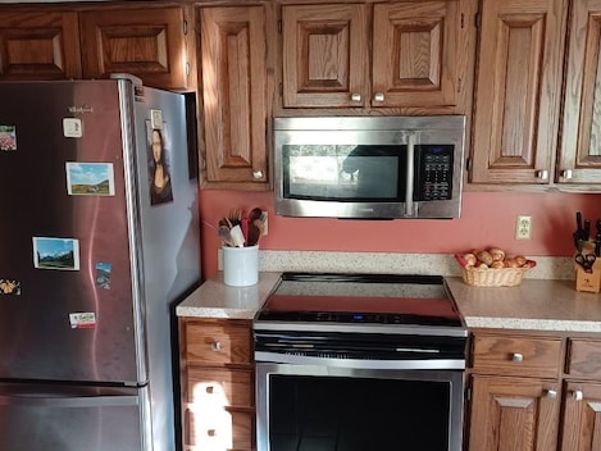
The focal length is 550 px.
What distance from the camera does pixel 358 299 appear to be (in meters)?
2.27

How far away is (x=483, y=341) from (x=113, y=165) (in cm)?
144

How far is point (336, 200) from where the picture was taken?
2.25 m

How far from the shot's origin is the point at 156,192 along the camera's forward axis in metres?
2.04

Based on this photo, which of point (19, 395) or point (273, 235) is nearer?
point (19, 395)

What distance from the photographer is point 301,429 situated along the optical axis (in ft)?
6.71

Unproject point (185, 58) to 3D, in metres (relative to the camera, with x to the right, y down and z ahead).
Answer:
(-0.47, -0.68, 2.30)

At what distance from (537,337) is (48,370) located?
1.77 metres

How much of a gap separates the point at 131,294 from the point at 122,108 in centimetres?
62

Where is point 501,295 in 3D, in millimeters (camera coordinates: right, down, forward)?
(830, 289, 2284)

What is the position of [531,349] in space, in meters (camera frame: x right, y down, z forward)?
(0.84, 0.45, 2.00)

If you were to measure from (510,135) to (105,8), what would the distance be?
1.70 meters

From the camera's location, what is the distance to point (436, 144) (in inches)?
85.5

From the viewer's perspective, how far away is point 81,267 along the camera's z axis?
188cm

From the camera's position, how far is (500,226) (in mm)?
2531

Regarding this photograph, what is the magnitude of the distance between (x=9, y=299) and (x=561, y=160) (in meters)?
2.12

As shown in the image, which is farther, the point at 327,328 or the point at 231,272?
the point at 231,272

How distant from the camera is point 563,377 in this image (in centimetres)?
200

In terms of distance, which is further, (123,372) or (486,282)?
(486,282)

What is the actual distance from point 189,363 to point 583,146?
69.3 inches

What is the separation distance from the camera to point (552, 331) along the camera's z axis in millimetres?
1981
